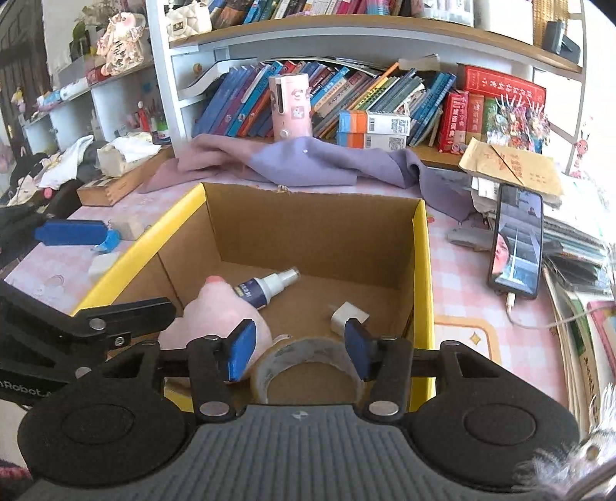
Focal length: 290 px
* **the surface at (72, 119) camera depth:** 0.908 meters
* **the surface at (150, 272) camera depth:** 0.246 meters
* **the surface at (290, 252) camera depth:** 0.334 meters
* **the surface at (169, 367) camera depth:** 0.079 meters
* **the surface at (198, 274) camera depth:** 0.331 meters
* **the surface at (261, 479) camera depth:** 0.038 meters
